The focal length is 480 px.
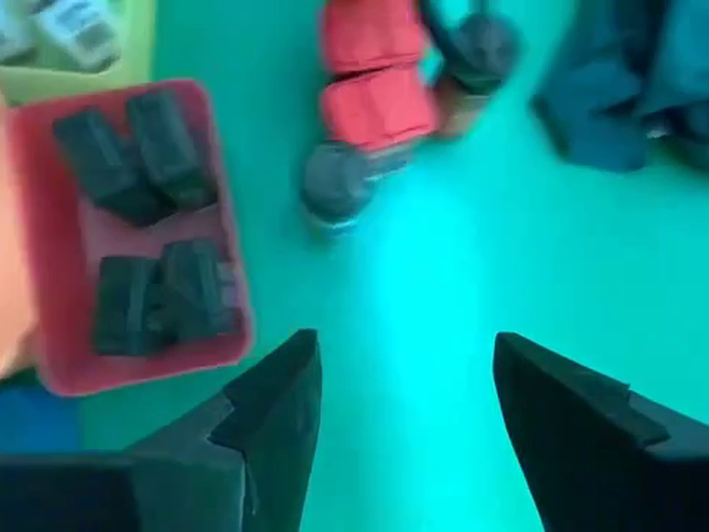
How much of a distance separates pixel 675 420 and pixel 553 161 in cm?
36.5

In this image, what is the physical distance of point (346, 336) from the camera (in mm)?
368

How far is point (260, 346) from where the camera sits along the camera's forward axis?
14.30 inches

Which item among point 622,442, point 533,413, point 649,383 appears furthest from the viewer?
point 649,383

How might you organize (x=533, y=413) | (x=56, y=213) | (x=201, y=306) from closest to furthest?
(x=533, y=413) < (x=201, y=306) < (x=56, y=213)

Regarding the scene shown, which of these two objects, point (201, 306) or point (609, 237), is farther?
point (609, 237)

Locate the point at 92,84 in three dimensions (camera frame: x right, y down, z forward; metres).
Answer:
(-0.169, -0.116, 0.310)

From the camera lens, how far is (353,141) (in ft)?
0.976

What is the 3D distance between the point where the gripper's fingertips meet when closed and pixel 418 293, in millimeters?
269

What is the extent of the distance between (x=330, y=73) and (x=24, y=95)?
0.654 ft

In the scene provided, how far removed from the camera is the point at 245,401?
0.232 ft

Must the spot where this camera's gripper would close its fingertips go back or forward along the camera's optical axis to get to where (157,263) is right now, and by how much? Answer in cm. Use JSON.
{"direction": "forward", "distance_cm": 17.8}

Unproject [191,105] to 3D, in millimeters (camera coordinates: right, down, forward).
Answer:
(-108, -106, 318)

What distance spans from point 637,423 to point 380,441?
0.318 metres

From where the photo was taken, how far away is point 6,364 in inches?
10.80

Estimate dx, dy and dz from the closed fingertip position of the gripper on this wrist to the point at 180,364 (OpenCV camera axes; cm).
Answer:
(-11.8, 4.0, 18.3)

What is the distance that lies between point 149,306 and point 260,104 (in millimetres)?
188

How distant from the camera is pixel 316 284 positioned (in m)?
0.371

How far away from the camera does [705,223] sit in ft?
1.294

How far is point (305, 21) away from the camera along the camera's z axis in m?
0.392

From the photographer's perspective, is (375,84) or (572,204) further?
(572,204)

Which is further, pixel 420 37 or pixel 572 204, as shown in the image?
pixel 572 204

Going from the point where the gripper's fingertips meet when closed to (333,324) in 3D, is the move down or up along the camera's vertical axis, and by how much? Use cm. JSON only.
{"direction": "down", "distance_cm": 2.6}

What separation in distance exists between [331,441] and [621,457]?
32.1 centimetres

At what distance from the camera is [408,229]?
14.94 inches

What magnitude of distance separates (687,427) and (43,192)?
1.208ft

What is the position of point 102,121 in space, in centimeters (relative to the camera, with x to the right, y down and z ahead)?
(-15.2, -8.7, 29.0)
